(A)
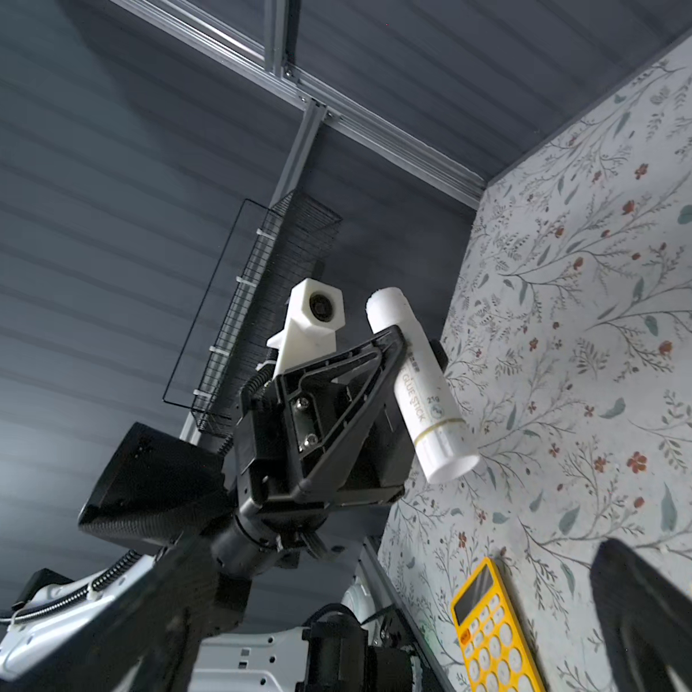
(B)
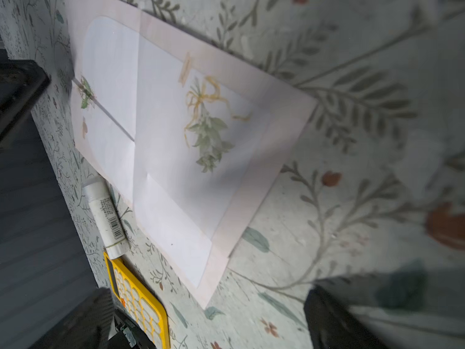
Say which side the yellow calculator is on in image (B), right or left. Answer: left
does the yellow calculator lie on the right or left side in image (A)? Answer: right
